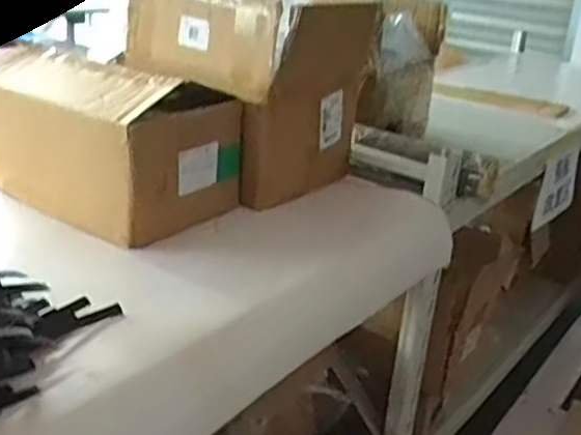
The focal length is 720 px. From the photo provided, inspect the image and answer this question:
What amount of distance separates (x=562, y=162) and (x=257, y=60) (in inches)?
39.97

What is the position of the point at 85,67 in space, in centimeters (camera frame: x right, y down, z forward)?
(-32.1, -23.5, 113.0)

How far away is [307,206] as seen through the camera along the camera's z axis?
1.377 meters

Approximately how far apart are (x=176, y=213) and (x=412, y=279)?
0.554m

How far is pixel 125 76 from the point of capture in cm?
110.1

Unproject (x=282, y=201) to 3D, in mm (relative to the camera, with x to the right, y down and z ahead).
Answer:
(-14, -29, 1322)

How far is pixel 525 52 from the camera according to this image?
2.672m

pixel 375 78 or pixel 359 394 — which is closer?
pixel 375 78

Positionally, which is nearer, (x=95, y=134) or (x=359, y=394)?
(x=95, y=134)

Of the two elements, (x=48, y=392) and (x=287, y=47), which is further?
(x=287, y=47)

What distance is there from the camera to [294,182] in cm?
131.5

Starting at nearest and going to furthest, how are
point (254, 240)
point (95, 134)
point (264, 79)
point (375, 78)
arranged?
point (95, 134) < point (264, 79) < point (254, 240) < point (375, 78)

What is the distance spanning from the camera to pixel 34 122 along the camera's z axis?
111.4 cm

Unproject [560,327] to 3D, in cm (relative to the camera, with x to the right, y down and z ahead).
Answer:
(92.9, 38.0, 247.9)

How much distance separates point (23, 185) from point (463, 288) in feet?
2.979

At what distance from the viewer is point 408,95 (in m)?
1.557

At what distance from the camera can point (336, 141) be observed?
4.439 feet

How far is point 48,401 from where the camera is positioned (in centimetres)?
71.9

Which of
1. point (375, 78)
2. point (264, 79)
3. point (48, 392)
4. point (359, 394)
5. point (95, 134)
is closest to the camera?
point (48, 392)

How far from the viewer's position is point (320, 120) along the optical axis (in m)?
1.290

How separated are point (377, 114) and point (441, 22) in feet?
0.808

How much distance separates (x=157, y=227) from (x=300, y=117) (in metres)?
0.338

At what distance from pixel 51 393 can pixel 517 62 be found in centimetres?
245.0
